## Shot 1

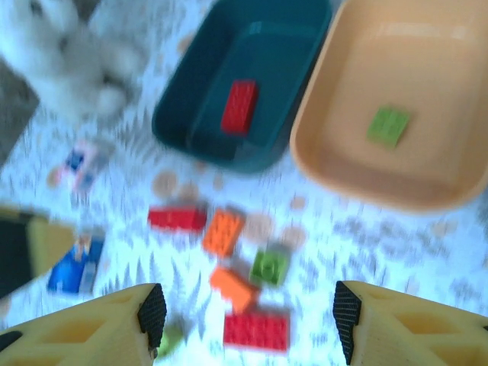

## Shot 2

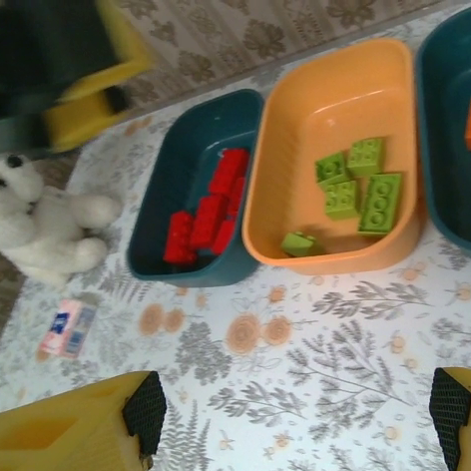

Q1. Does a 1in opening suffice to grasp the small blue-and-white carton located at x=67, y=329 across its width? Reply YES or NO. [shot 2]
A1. NO

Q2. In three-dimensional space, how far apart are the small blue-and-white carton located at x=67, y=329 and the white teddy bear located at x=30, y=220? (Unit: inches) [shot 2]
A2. Roughly 6.0in

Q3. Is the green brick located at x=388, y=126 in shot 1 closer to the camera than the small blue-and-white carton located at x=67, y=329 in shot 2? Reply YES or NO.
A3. YES

